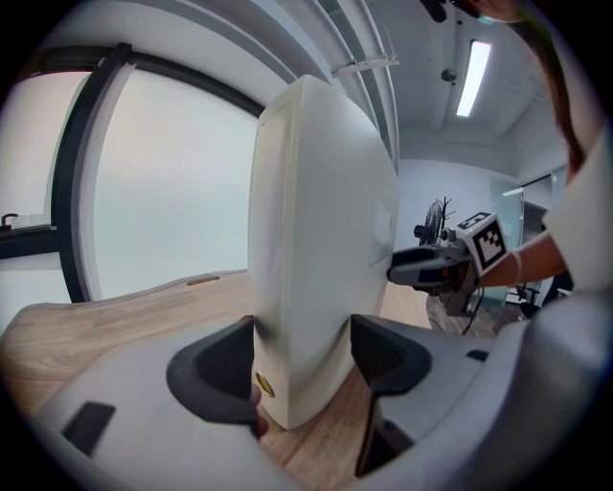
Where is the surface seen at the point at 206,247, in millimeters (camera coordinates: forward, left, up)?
(775, 602, -16)

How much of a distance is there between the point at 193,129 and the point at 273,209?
994 mm

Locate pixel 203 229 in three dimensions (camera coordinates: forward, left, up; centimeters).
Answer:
(74.4, 60.1, 9.1)

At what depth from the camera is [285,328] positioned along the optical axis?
6.8 centimetres

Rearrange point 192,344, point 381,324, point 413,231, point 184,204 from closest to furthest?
point 192,344 → point 381,324 → point 184,204 → point 413,231

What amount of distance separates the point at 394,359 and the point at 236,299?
1.408 feet

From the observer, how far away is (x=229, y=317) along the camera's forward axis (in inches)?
11.89

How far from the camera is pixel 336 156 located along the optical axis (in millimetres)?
74

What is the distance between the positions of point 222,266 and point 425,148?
404.2 cm

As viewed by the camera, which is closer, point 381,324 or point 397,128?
point 381,324

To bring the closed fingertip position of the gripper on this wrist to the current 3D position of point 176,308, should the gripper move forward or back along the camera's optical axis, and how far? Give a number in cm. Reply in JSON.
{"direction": "forward", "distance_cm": 17.2}

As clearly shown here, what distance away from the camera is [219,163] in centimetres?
73.7

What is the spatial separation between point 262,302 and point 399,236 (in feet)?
10.573

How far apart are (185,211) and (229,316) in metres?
0.675

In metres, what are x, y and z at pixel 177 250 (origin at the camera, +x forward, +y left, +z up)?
(0.636, 0.699, -0.030)

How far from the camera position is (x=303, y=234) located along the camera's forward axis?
6.4 centimetres

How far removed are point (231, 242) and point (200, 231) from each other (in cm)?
22.0

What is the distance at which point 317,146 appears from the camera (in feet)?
0.204

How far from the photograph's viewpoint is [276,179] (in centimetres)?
6.4

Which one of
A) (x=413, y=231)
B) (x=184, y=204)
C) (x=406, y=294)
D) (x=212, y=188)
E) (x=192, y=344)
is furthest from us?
(x=413, y=231)

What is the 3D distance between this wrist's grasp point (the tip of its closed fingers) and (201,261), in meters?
0.911

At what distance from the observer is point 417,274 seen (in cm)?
16.8

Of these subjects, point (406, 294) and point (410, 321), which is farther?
point (406, 294)

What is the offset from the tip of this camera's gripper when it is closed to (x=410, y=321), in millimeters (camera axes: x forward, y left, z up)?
(231, -297, -171)

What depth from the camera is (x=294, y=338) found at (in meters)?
0.071

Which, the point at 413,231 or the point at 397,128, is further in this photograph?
the point at 413,231

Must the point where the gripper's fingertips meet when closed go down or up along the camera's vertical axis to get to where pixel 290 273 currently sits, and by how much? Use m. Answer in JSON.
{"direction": "up", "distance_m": 0.041}
